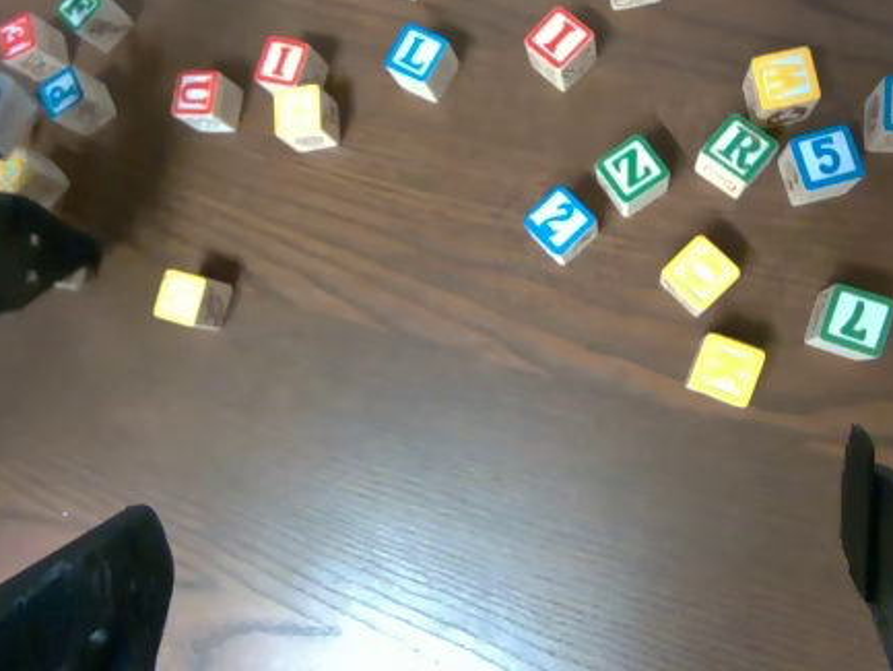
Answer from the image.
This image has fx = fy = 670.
the yellow cube at (726, 368) lateral displacement: 12.2 centimetres to the right
fingertips to the yellow cube at (726, 368) along approach axis: 22.3 centimetres
